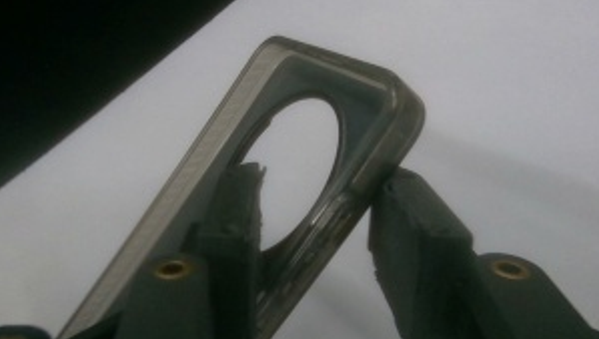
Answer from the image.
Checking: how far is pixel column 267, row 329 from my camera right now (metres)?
0.095 m

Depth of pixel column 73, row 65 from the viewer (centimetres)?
81.6 cm

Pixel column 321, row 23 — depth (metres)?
0.377 m

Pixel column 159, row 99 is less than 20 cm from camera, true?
no

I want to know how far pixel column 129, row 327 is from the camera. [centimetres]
5.7 cm

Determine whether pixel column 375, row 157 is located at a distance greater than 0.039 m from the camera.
yes

